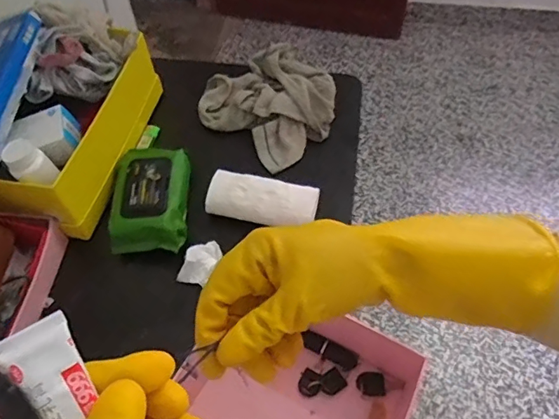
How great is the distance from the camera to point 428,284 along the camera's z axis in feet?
0.981

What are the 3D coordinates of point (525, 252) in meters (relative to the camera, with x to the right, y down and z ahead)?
(0.144, 0.025, 0.289)

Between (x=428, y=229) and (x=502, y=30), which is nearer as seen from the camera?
(x=428, y=229)

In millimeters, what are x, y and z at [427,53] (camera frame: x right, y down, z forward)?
(576, -608, 1924)

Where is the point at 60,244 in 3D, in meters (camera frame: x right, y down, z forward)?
(-0.290, 0.047, 0.652)

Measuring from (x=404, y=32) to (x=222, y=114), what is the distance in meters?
1.512

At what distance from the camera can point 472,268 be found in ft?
0.963

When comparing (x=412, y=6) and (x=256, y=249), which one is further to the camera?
(x=412, y=6)

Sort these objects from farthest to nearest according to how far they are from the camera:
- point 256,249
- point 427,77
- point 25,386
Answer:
point 427,77 → point 256,249 → point 25,386

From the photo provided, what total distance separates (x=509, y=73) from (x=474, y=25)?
0.252 meters

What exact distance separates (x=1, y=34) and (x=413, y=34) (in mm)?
1697

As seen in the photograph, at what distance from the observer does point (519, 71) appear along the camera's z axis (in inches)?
73.38

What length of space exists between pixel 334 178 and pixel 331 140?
67mm

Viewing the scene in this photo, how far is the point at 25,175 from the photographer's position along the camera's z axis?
1.941 feet

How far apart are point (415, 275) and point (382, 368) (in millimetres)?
312

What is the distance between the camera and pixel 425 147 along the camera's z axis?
1691 mm

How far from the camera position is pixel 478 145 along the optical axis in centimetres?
169.5

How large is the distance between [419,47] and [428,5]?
0.201m

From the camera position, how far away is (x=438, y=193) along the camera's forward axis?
5.231 feet

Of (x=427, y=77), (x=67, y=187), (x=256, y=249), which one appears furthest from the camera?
(x=427, y=77)

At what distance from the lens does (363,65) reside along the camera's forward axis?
1947mm

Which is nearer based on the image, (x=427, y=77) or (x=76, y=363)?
(x=76, y=363)

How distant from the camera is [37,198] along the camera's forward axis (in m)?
0.610
